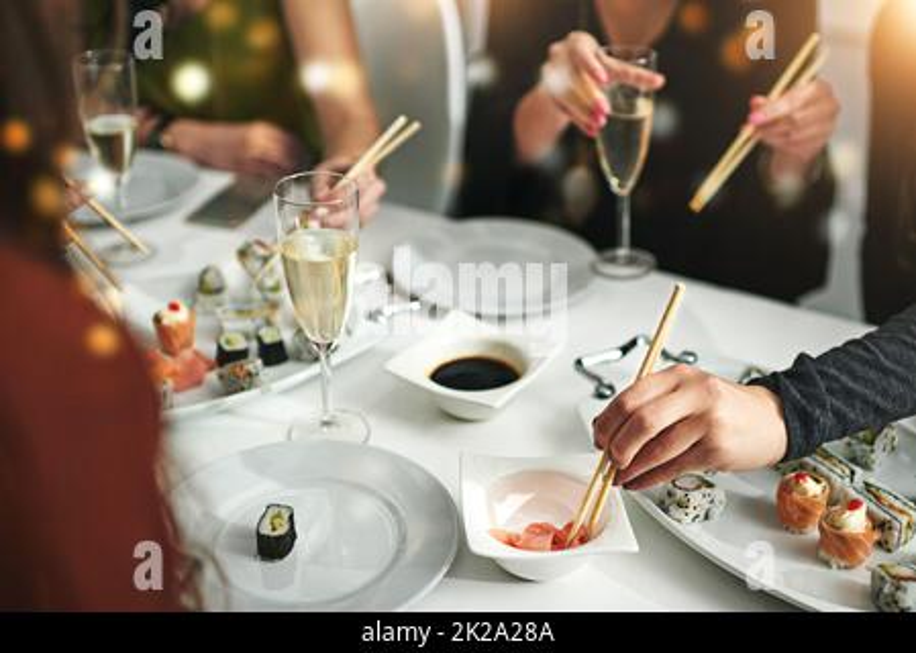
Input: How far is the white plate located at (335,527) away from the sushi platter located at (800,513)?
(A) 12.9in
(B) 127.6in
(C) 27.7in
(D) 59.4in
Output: (A) 12.9in
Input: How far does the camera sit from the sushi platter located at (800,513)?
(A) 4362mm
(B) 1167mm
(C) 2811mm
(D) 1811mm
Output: (B) 1167mm
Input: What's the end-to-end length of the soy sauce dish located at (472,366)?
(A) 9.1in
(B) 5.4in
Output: (B) 5.4in
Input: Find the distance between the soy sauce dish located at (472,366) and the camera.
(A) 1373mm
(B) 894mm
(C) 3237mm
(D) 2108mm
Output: (A) 1373mm
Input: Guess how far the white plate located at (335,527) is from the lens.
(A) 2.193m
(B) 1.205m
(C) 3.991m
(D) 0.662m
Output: (B) 1.205m
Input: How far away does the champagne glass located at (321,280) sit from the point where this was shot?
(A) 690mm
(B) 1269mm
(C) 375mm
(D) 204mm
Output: (B) 1269mm
